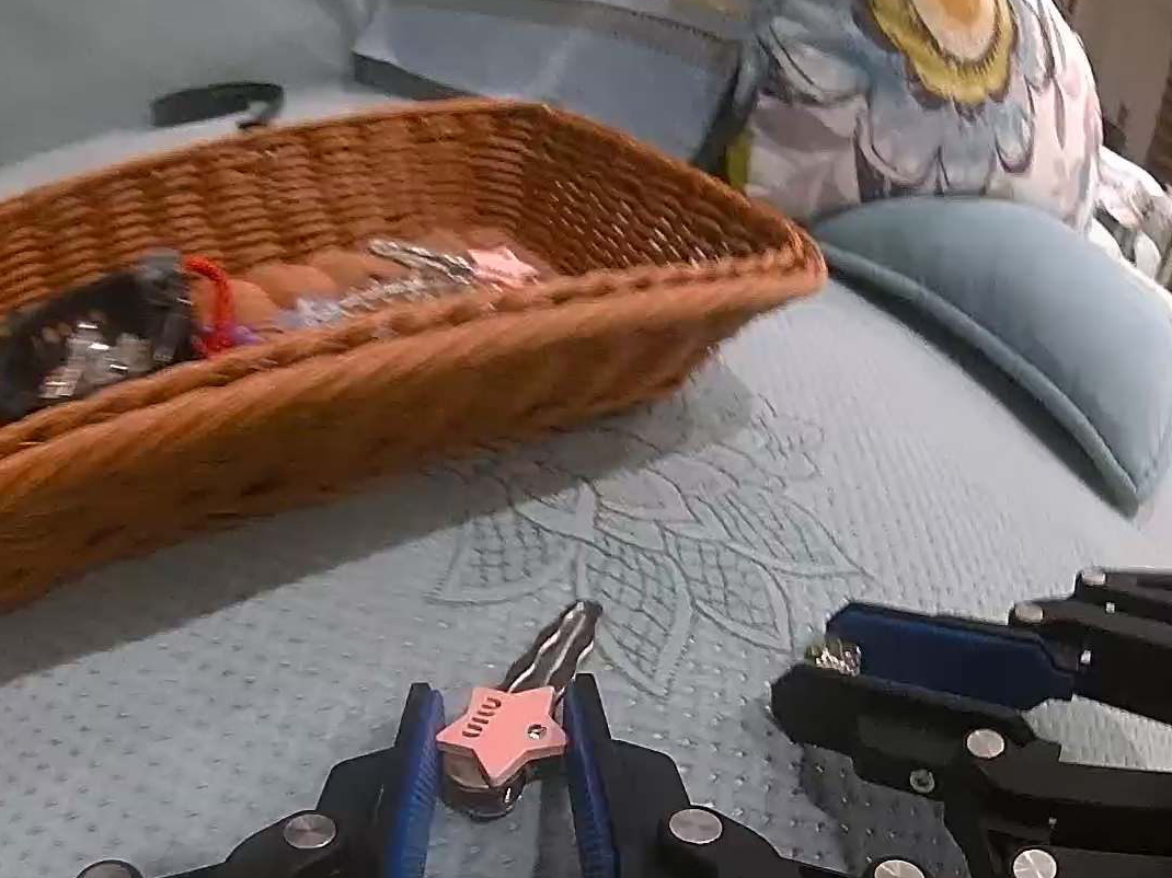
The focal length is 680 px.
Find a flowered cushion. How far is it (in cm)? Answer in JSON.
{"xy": [917, 66], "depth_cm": 27.4}
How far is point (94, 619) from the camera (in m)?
0.14
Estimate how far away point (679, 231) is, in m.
0.21
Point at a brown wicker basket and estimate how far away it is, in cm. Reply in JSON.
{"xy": [441, 164], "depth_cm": 26.4}
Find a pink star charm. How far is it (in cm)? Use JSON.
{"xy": [503, 732], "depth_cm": 11.6}
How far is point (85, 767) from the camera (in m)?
0.12
